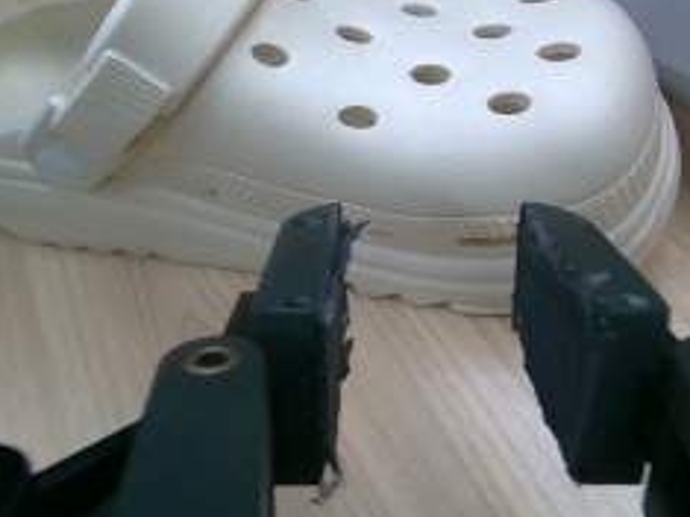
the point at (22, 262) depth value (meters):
0.249
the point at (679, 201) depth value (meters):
0.192
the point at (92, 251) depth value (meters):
0.243
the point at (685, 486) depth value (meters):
0.069
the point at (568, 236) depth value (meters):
0.090
